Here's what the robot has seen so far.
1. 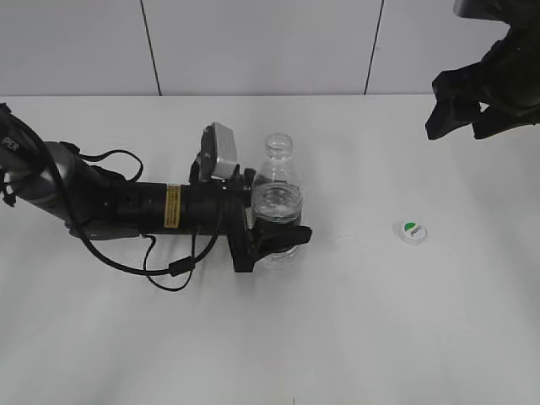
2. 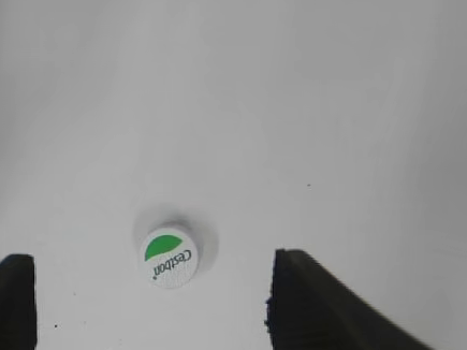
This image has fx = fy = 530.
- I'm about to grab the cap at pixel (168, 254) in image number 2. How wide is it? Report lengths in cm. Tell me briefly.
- Close to 2.9 centimetres.
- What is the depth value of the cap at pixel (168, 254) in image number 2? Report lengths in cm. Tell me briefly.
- The cap at pixel (168, 254) in image number 2 sits about 27.6 centimetres away.
